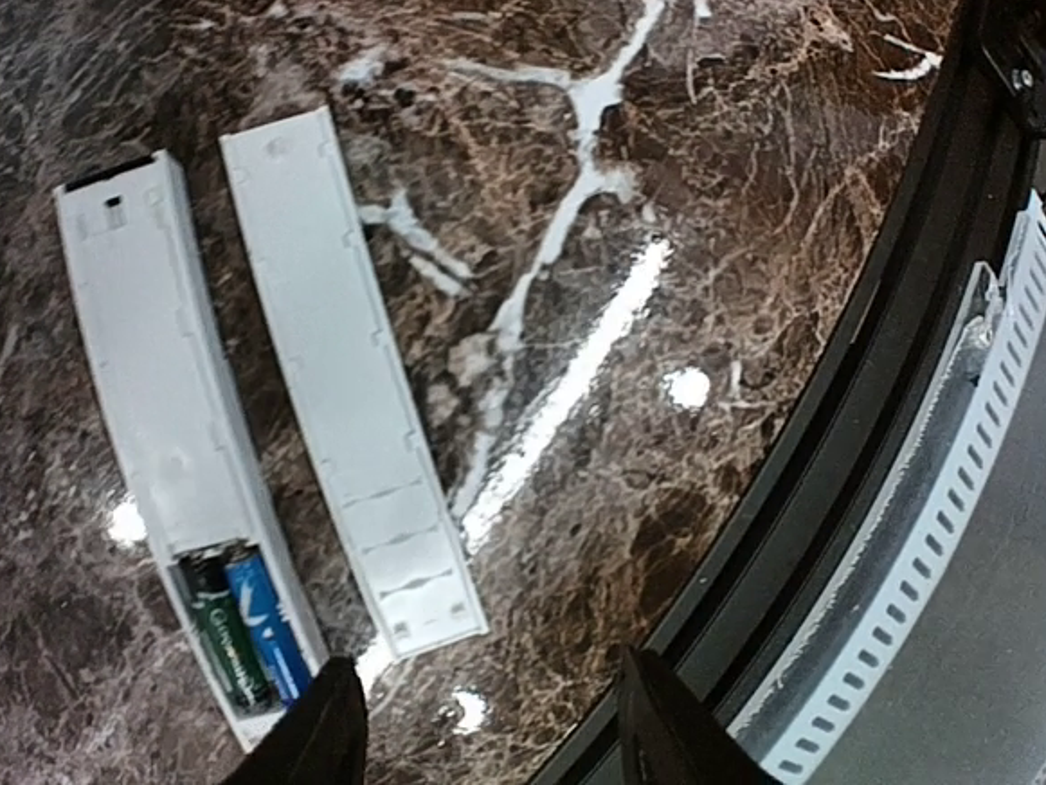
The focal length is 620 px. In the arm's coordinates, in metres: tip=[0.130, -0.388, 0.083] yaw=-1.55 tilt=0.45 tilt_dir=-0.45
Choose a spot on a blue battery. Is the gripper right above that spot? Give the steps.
Blue battery: pixel (249, 578)
Going straight down, the gripper lands at: (435, 552)
Offset right in the image: about -0.047 m
Offset up in the image: about 0.002 m
Image right, in the arm's axes = (cos(yaw), sin(yaw)) = (cos(-1.55), sin(-1.55)) = (0.021, -1.000)
Image up, in the arm's axes = (-sin(yaw), cos(yaw)) = (1.000, 0.021)
Move = offset right * image right + offset up * image up = -0.047 * (0.021, -1.000) + 0.002 * (1.000, 0.021) = (0.001, 0.047) m
Target = tip + move = (0.130, -0.388) + (0.001, 0.047) = (0.131, -0.341) m
Distance to move = sqrt(0.001^2 + 0.047^2) = 0.047 m
Lined up (within 0.02 m)? 0.047 >= 0.02, so no
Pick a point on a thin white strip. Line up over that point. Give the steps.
Thin white strip: pixel (317, 281)
Going straight down, the gripper lands at: (435, 552)
Offset right in the image: about -0.029 m
Offset up in the image: about 0.072 m
Image right, in the arm's axes = (cos(yaw), sin(yaw)) = (cos(-1.55), sin(-1.55)) = (0.021, -1.000)
Image up, in the arm's axes = (-sin(yaw), cos(yaw)) = (1.000, 0.021)
Move = offset right * image right + offset up * image up = -0.029 * (0.021, -1.000) + 0.072 * (1.000, 0.021) = (0.071, 0.031) m
Target = tip + move = (0.130, -0.388) + (0.071, 0.031) = (0.201, -0.357) m
Distance to move = sqrt(0.071^2 + 0.031^2) = 0.077 m
Lined up to begin with (within 0.02 m)? 0.077 >= 0.02, so no
